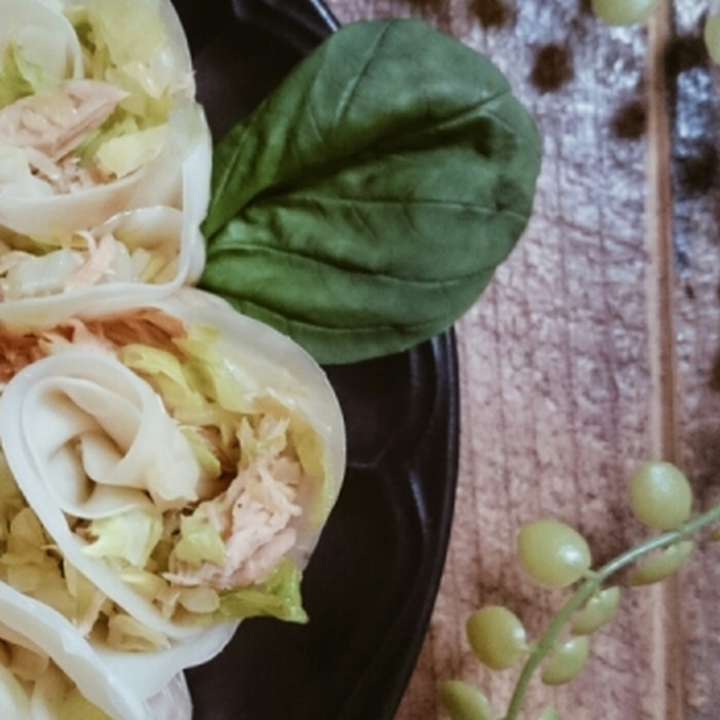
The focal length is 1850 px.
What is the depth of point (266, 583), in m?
0.267
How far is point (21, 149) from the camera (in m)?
0.273
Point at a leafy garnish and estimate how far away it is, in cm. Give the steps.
Pixel: (373, 192)
Edges: (254, 315), (492, 64)
Span in pixels = √((492 - 254)² + (315 - 64)²) = 346 px
Actual span ≈ 5.2 cm
Depth = focal length · actual span / span in pixels = 1850 · 5.2 / 346 = 27.8 cm
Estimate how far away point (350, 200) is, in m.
0.281
